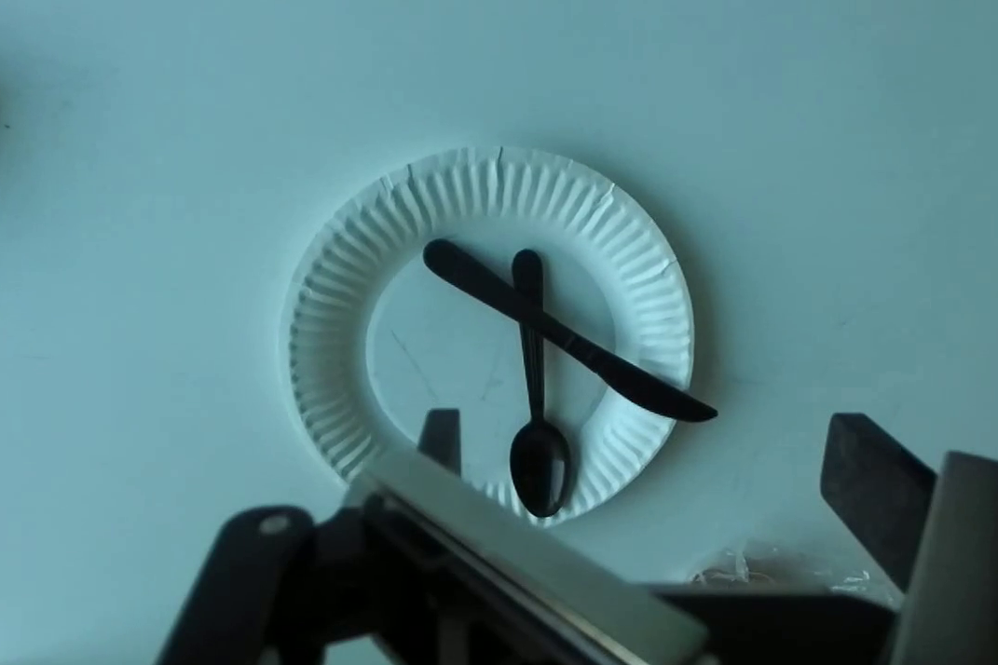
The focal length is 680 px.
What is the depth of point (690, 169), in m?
0.363
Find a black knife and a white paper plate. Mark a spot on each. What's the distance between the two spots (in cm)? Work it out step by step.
Black knife: pixel (648, 392), depth ≈ 38.0 cm
White paper plate: pixel (399, 350), depth ≈ 37.7 cm
Gap across the image ≈ 14.0 cm
Depth gap = 38.0 - 37.7 = 0.3 cm
Straight-line distance = √(gap across the image² + depth gap²) = √(14.0² + 0.3²) = 14.0 cm
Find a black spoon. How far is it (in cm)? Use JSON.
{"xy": [540, 453], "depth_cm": 39.7}
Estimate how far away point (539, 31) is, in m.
0.332
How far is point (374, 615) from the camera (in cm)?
11.2
